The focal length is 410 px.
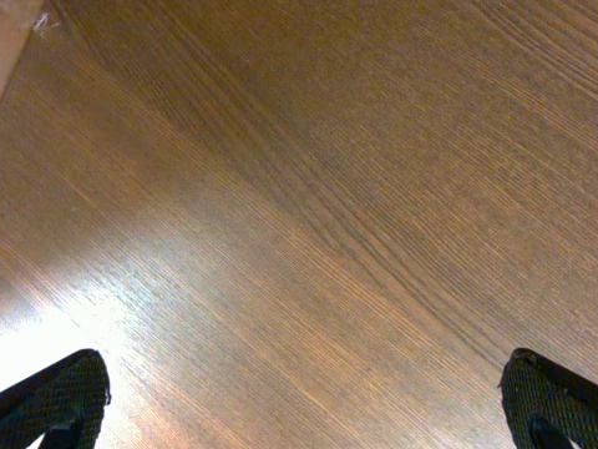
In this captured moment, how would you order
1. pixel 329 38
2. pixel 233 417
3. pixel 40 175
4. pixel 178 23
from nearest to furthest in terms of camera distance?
pixel 329 38 → pixel 178 23 → pixel 233 417 → pixel 40 175

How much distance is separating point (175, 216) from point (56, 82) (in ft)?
0.485

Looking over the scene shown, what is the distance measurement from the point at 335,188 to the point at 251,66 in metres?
0.103

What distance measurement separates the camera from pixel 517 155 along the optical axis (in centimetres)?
24.1

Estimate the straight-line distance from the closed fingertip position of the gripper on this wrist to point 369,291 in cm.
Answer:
18.8

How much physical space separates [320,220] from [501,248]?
11.8 cm

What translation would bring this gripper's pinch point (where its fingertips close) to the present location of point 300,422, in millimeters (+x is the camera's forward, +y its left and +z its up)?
(210, 0, -116)

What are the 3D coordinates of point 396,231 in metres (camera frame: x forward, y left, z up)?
(0.267, -0.065, -0.005)

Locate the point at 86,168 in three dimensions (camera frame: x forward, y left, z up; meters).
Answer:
(0.331, 0.172, 0.045)

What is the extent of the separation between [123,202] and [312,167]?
15.7 cm

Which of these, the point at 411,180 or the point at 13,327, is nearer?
the point at 411,180

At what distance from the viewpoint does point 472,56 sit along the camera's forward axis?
0.791 feet

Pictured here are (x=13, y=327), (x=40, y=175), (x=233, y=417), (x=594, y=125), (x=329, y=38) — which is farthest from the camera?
(x=13, y=327)

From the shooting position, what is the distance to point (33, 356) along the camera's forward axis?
0.375 metres

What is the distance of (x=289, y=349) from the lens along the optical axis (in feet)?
0.983

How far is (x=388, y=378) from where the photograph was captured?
28.1 centimetres

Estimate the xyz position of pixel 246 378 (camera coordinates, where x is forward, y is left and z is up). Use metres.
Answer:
(0.314, 0.041, -0.119)

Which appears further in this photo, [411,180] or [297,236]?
[297,236]

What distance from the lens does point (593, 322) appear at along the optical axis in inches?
9.46

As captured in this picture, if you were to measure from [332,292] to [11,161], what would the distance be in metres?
0.297

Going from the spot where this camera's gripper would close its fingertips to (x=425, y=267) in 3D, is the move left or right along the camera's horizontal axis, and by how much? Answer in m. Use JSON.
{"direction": "right", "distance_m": 0.082}

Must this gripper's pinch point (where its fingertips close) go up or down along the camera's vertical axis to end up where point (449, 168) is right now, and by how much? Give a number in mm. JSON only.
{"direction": "up", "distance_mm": 69}

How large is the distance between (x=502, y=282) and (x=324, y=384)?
0.471 ft

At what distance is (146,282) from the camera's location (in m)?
0.328

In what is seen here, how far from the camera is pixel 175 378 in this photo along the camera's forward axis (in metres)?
0.333

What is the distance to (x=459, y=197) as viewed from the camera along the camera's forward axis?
0.253 meters

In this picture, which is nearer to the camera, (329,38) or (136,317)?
(329,38)
